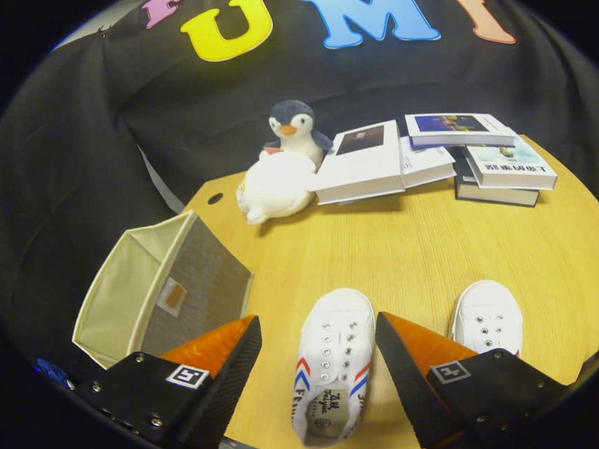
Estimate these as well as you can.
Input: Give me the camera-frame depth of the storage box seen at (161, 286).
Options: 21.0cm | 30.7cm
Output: 21.0cm
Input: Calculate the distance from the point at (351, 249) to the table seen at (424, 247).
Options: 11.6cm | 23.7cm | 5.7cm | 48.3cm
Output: 11.6cm
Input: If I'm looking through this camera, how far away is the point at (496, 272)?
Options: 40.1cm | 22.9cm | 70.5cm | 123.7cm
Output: 22.9cm
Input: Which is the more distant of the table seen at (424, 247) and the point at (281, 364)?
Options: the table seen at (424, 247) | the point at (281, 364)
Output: the table seen at (424, 247)
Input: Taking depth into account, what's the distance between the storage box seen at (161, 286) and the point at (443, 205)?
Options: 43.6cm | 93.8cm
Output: 43.6cm
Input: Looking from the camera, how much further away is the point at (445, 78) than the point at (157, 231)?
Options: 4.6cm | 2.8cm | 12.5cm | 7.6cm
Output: 12.5cm
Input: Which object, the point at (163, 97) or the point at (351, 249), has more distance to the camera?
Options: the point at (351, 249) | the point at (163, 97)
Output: the point at (163, 97)
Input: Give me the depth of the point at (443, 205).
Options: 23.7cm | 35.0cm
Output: 35.0cm
